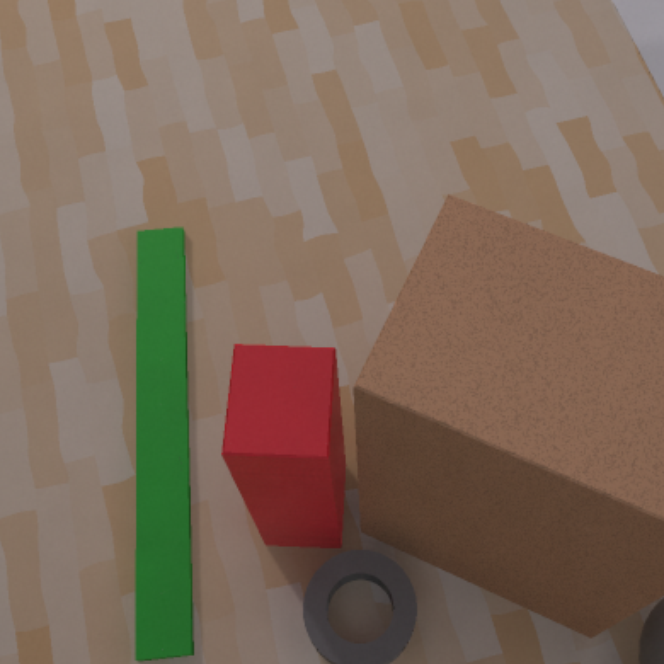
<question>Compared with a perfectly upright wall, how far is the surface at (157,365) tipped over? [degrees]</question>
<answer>90</answer>
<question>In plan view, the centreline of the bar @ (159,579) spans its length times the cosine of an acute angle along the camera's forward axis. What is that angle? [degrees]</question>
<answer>0</answer>
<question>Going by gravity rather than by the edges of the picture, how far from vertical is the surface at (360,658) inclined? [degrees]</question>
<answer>90</answer>
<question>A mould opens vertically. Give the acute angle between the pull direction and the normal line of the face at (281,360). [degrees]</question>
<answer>0</answer>
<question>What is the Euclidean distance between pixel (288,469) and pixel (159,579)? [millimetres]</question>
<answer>157</answer>
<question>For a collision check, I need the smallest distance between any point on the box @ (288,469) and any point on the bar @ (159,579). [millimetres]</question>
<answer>37</answer>
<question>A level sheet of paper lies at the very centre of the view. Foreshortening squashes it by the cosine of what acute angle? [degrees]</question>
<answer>24</answer>
